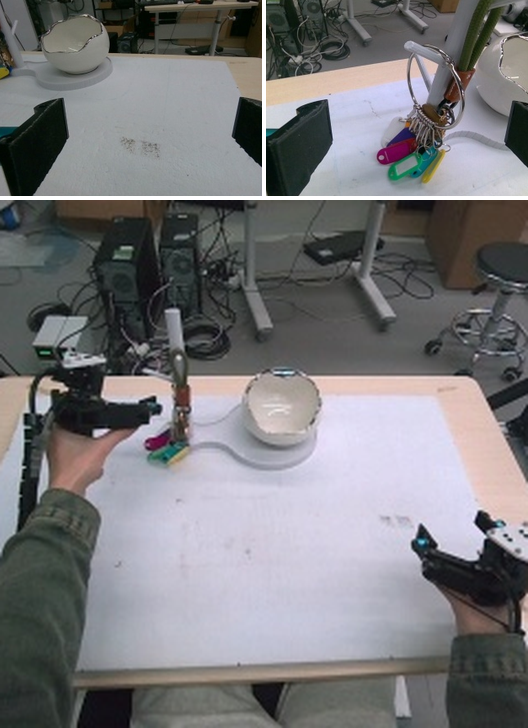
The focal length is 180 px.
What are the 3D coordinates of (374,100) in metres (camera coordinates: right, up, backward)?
(-0.037, -0.004, -0.302)

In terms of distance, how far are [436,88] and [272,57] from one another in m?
1.449

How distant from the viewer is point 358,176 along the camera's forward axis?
0.729 ft

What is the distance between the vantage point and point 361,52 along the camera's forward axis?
1455 millimetres

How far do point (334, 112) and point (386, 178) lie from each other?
4.93 inches

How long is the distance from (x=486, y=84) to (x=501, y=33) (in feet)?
6.198

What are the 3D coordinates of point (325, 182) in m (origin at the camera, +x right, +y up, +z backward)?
(-0.083, -0.099, -0.214)

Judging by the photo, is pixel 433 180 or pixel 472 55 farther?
pixel 433 180

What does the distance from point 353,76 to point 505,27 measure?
2080 millimetres

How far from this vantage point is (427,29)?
1.727 metres

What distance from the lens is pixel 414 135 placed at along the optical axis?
23.5 cm

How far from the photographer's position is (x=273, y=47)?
4.052ft

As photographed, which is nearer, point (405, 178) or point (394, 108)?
point (405, 178)

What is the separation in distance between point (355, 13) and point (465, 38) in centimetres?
197.3

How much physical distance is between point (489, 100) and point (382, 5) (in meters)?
2.018

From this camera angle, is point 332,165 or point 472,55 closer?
point 472,55

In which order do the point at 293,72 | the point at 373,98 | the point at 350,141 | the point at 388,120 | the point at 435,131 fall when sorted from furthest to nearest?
the point at 293,72, the point at 373,98, the point at 388,120, the point at 350,141, the point at 435,131

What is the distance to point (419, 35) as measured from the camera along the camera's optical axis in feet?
5.633

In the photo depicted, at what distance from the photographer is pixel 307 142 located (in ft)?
0.221

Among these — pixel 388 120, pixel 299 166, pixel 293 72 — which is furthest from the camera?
pixel 293 72

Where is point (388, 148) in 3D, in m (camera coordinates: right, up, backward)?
(-0.010, -0.063, -0.230)

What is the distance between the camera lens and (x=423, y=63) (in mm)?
213

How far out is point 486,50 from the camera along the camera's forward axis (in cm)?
27.3
